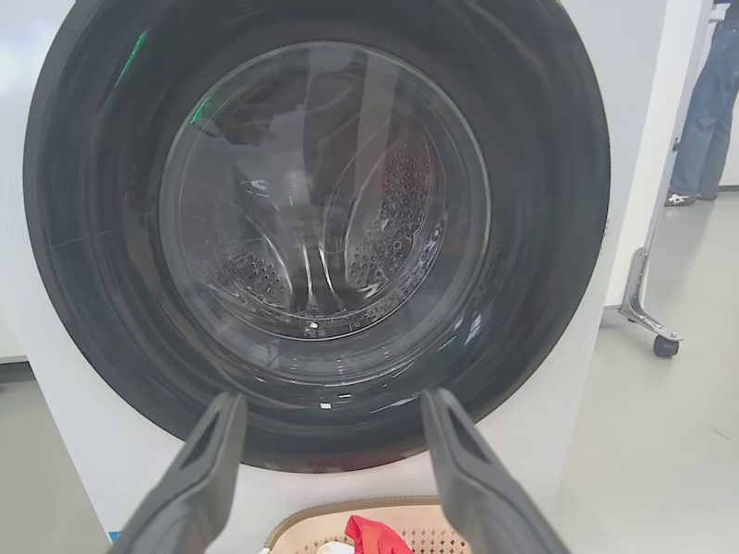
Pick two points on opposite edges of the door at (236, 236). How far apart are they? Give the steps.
Real span ≈ 43.2 cm
Endpoints: (30, 236), (592, 236)
Apparent span = 592 - 30 = 562 px
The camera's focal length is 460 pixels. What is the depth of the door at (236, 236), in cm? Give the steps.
Depth = focal length · real span / apparent span = 460 · 43.2 / 562 = 35.4 cm
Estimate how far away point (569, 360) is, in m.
0.466
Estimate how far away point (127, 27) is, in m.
0.281
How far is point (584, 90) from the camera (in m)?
0.313
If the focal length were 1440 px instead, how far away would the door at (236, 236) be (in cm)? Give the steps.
Depth = focal length · real span / apparent span = 1440 · 43.2 / 562 = 110.7 cm
